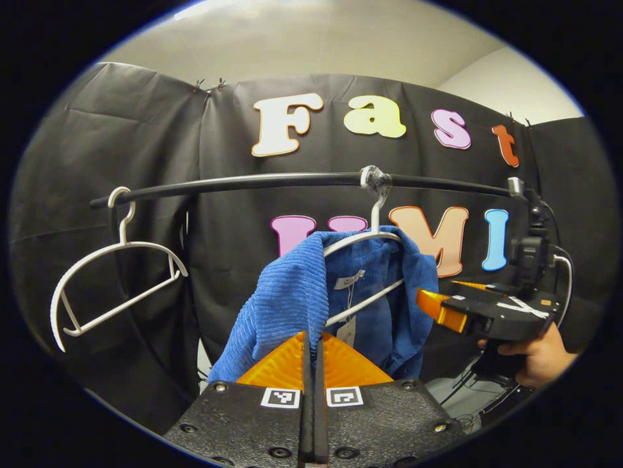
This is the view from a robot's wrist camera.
- Is the separation between the point at column 351, row 257 and the camera under 9.7 cm?
A) Yes
B) No
- B
- i need the depth for the point at column 305, row 136
A) 17.2 cm
B) 62.8 cm
C) 32.8 cm
D) 9.0 cm
- B
- how far is the point at column 200, row 110 from the point at column 443, row 210 in real life
A) 63.8 cm
B) 22.7 cm
C) 38.0 cm
D) 107.0 cm
- D
